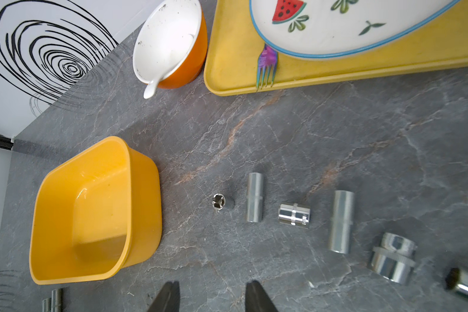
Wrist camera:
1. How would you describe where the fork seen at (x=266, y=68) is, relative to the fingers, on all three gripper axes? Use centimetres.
6.2 centimeters to the right; 9.0 centimeters up; 19.8 centimeters forward
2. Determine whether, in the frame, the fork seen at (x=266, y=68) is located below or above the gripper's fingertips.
above
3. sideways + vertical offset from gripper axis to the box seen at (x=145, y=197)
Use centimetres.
8.3 centimeters to the left; 4.2 centimeters down
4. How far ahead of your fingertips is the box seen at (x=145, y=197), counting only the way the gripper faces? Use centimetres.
14.7 centimeters
